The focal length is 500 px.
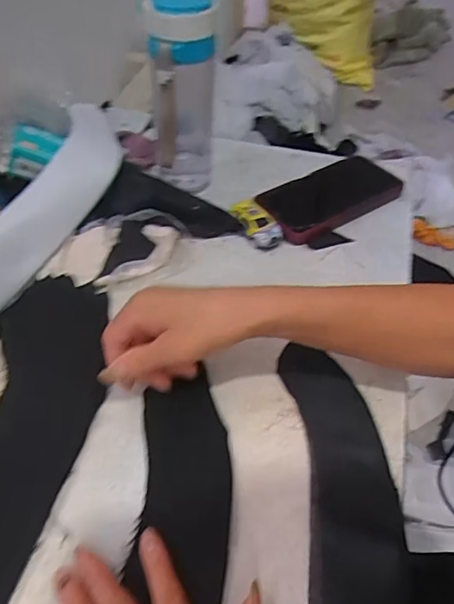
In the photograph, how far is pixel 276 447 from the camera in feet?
1.188

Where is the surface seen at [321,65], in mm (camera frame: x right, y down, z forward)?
(289, -724, 1610)

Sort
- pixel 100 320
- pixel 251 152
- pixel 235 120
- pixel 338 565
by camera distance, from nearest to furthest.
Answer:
pixel 338 565 → pixel 100 320 → pixel 251 152 → pixel 235 120

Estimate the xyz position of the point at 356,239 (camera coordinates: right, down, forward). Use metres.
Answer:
(0.132, -0.063, 0.529)

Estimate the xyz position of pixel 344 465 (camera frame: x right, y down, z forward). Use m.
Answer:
(0.083, 0.116, 0.353)

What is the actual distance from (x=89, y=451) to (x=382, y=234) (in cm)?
36.5

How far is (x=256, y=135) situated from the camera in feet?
4.046

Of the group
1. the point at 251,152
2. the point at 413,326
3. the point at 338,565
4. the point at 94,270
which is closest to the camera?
the point at 338,565

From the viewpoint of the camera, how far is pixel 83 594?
0.276 m

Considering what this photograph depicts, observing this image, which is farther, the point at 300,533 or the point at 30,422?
the point at 30,422

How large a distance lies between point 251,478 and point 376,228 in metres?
0.315

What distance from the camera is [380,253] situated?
518mm

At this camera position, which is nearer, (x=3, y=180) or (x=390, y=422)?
(x=390, y=422)

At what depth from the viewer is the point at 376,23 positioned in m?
1.821

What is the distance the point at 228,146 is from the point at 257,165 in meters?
0.048

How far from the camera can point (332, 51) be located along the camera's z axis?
66.75 inches

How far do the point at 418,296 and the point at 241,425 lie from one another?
15.7 cm

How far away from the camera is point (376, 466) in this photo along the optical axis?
1.162ft

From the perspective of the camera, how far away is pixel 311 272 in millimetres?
505

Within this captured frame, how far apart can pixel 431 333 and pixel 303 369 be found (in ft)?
0.332

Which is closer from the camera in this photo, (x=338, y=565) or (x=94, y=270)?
(x=338, y=565)

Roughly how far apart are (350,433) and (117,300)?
0.752 ft

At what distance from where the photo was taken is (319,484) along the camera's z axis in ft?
1.115
